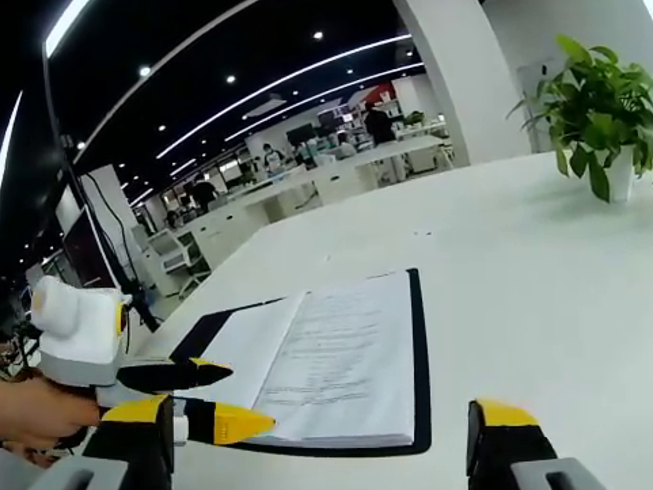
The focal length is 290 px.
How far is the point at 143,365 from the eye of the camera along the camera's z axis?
0.652 feet

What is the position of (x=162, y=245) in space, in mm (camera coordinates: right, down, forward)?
(-2003, -50, 3112)

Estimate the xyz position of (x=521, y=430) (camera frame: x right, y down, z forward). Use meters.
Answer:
(0.067, 0.059, 0.064)

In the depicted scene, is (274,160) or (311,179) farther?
(274,160)

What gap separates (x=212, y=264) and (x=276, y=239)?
223.3cm

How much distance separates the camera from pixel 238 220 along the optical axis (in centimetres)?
273.5

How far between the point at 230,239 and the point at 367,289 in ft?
8.435

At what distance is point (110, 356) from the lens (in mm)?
141

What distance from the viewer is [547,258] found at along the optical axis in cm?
34.0

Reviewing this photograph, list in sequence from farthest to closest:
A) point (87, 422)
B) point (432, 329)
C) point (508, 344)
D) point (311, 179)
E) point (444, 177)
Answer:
point (311, 179) > point (444, 177) > point (432, 329) > point (508, 344) > point (87, 422)

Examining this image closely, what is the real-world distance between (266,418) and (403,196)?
83.8cm

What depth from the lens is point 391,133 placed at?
4.365 m

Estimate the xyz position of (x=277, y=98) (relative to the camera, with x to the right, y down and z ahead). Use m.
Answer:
(-1.039, -3.312, 5.768)

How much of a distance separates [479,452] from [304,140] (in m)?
6.221

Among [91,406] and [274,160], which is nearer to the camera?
[91,406]

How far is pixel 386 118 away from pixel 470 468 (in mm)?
4829

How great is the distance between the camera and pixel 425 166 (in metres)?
4.746

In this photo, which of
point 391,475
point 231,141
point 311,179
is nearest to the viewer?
point 391,475

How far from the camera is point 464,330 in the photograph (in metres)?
0.293

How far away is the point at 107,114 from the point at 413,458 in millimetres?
4182

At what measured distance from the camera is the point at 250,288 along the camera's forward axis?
2.187 feet

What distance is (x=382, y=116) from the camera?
4.283 m

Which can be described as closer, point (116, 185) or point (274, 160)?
point (116, 185)
